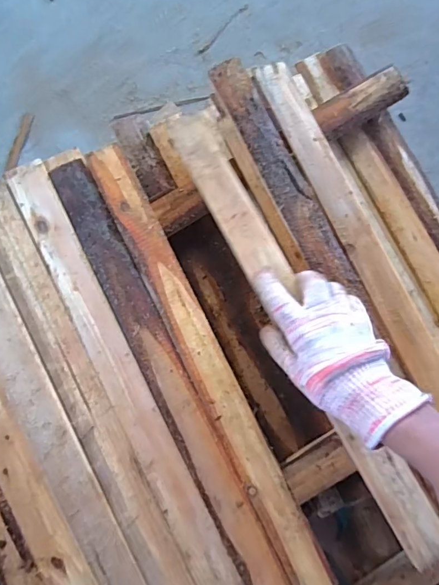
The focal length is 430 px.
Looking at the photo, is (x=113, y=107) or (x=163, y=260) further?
(x=113, y=107)

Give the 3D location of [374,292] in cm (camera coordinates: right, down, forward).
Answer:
(17.2, -0.2, 49.6)

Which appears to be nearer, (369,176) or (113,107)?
(369,176)

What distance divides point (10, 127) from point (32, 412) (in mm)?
1273

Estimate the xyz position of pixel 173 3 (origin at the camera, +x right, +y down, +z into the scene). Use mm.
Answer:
(-167, -1056, 1472)

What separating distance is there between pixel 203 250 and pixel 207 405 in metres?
0.178

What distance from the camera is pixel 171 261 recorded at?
452 mm

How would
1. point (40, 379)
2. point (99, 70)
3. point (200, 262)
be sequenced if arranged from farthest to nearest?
point (99, 70) > point (200, 262) > point (40, 379)

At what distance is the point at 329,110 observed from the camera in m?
0.516

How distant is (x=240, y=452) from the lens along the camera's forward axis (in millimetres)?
453

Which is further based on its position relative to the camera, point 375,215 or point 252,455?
point 375,215

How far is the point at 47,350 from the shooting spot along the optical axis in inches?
16.95

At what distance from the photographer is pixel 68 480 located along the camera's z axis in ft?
1.407

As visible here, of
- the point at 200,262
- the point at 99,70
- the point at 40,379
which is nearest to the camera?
the point at 40,379

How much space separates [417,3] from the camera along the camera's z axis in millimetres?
1613

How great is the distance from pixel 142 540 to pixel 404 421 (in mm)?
272

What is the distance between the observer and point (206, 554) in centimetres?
45.0

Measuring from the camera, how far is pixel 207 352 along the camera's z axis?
1.483ft

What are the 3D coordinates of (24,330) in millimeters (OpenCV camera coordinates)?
(-196, 37, 426)

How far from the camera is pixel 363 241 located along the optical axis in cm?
49.7

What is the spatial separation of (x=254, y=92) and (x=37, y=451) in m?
0.442

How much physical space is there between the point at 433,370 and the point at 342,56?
15.88 inches

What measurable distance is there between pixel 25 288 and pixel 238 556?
0.338 metres
